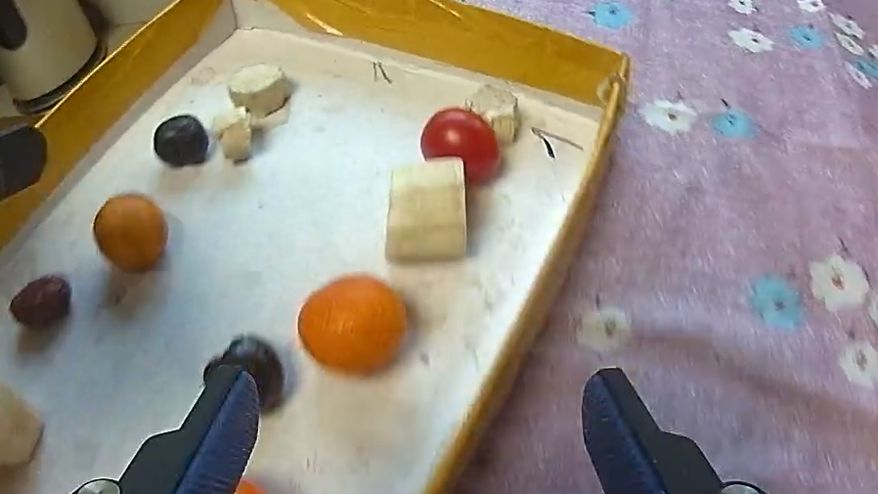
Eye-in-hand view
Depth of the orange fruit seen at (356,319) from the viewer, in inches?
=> 7.4 inches, roughly.
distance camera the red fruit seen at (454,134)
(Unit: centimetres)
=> Roughly 23.4 centimetres from the viewpoint.
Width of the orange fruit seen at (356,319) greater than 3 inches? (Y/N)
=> N
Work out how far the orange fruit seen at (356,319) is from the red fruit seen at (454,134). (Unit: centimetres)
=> It's about 8.7 centimetres.
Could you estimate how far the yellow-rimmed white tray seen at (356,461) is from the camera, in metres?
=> That's 0.183 metres.
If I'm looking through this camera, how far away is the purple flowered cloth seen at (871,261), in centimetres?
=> Estimated at 19.5 centimetres.
